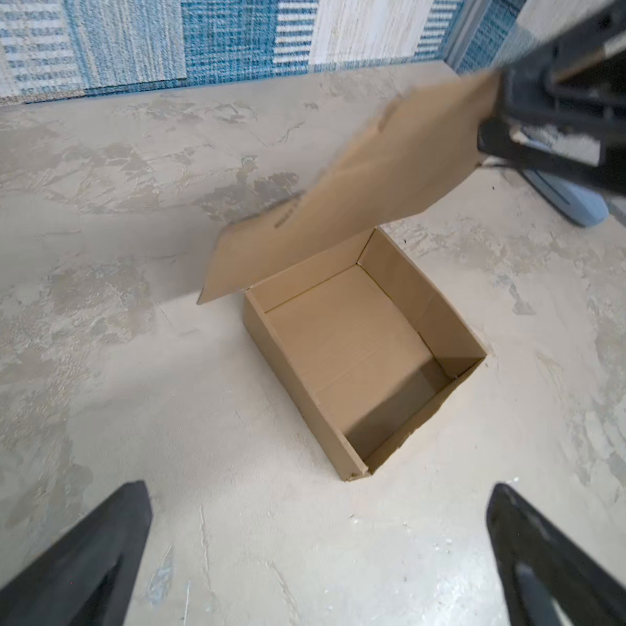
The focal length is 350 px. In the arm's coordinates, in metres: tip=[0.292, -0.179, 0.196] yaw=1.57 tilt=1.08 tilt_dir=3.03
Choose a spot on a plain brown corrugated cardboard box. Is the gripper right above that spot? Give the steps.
Plain brown corrugated cardboard box: at (368, 346)
Going straight down, the gripper lands at: (258, 539)
Offset right in the picture ≈ 0.093 m
Offset up in the picture ≈ 0.148 m
Picture right, in the arm's axes = (cos(yaw), sin(yaw)) = (cos(1.57), sin(1.57)) = (0.001, 1.000)
Picture up, in the arm's axes = (-sin(yaw), cos(yaw)) = (-1.000, 0.001)
Move = offset right × picture right + offset up × picture up = 0.093 × (0.001, 1.000) + 0.148 × (-1.000, 0.001) = (-0.148, 0.093) m
Goal = tip + move = (0.292, -0.179) + (-0.148, 0.093) = (0.144, -0.086) m
Length of the move = √((-0.148)² + 0.093²) = 0.175 m
Lined up (within 0.02 m)? 0.175 ≥ 0.02, so no
